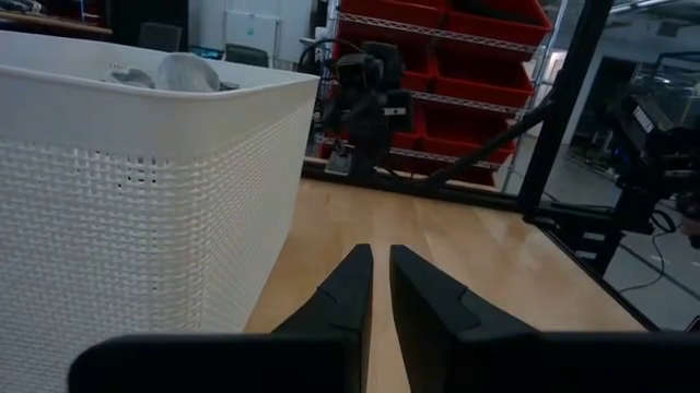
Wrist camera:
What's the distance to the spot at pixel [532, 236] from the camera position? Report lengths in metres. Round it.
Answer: Looks like 0.64m.
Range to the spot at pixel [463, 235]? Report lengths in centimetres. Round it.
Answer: 59cm, roughly.
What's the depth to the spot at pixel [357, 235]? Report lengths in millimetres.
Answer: Approximately 524mm.
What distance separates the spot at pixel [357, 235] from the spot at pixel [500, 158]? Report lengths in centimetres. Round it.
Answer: Roughly 168cm.
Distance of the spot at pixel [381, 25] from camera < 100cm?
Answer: no
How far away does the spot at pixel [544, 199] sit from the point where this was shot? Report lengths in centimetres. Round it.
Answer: It's 78cm away.
